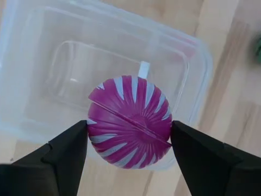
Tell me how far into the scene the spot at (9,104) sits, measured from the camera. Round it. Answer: 21 cm
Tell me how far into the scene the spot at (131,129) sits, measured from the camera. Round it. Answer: 10 cm
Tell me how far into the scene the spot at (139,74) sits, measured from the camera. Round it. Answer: 23 cm
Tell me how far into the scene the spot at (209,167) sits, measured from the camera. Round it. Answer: 7 cm
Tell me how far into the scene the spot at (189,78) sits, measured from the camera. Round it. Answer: 24 cm
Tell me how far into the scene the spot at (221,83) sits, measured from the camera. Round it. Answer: 25 cm
